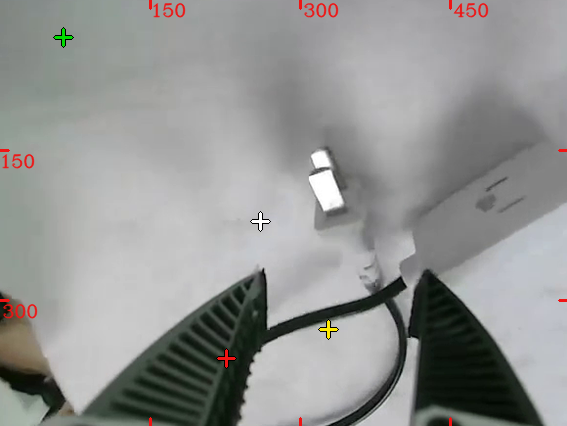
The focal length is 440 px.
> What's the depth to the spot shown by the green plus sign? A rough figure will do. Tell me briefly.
Somewhere near 13 cm.
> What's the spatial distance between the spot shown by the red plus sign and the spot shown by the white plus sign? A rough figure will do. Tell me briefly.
6 cm or so.
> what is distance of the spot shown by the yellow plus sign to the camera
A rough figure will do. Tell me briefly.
Close to 17 cm.
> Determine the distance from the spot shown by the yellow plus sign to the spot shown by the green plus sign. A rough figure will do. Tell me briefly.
roughly 13 cm
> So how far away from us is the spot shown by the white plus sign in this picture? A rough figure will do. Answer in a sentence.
I'd estimate 15 cm.
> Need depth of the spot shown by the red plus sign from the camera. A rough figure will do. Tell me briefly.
About 9 cm.
